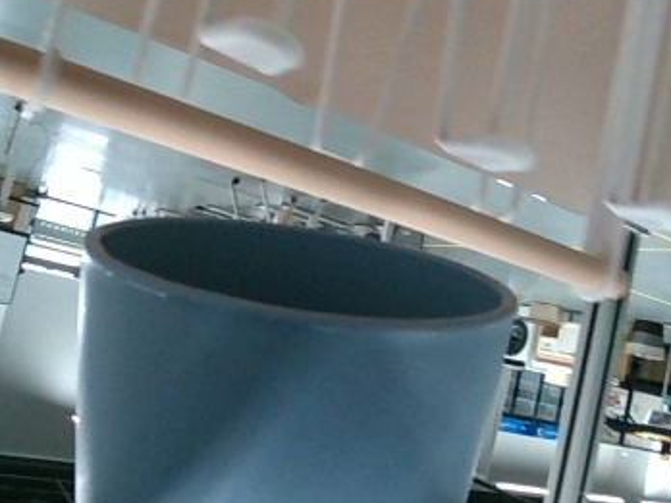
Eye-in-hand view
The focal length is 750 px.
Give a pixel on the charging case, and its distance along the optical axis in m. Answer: Not in view.
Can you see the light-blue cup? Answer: Yes.
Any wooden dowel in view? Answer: Yes.
